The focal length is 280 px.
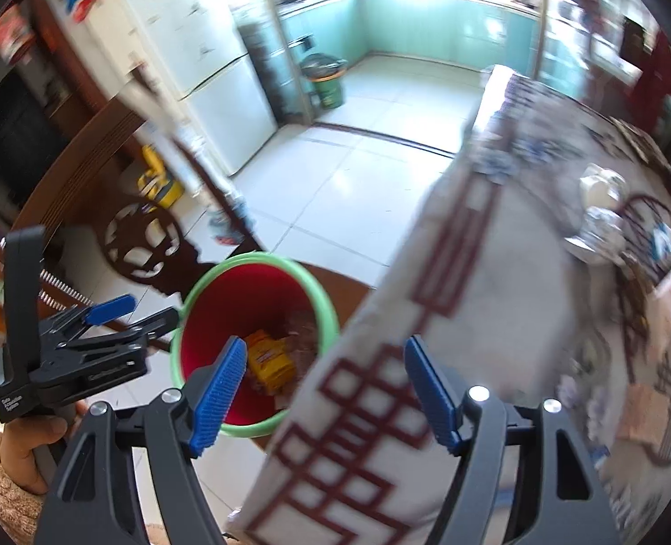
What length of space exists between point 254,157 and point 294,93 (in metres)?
0.486

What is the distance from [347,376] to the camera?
21.7 cm

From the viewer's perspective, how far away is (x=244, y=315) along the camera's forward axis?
47.9 centimetres

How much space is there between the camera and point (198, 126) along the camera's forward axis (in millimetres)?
1166

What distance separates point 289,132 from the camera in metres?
1.610

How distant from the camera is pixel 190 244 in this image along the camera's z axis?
51.3 centimetres

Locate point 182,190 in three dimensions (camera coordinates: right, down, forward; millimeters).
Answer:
(-996, -536, 1535)

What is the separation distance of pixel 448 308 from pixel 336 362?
10.8 cm

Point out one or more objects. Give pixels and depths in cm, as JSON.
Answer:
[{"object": "bin", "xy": [324, 301], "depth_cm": 33.1}, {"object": "bench", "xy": [484, 274], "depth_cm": 22.9}]

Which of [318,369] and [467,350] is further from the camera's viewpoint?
[318,369]

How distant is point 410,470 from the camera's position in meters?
0.170

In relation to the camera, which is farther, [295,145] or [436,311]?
[295,145]

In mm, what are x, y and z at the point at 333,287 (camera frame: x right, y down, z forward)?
(-5, 32, 588)

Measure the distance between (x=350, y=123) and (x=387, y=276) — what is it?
5.183ft

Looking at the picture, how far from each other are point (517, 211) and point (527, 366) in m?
0.166

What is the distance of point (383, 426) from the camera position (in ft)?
0.626

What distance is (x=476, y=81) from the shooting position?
1.615m

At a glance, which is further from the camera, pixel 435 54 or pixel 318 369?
pixel 435 54
